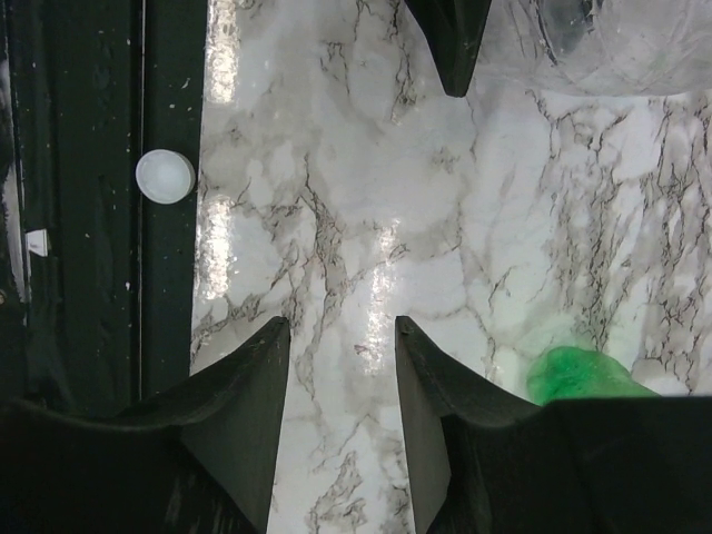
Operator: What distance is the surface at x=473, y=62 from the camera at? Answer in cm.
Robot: 16.9 cm from the camera.
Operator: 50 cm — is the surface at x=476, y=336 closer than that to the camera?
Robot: yes
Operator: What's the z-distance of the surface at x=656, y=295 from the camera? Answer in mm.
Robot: Depth: 292 mm.
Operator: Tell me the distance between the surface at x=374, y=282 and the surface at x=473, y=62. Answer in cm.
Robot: About 14.3 cm, straight-line.
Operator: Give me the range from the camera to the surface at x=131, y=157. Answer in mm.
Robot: About 250 mm.
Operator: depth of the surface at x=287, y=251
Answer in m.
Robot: 0.267 m or so.
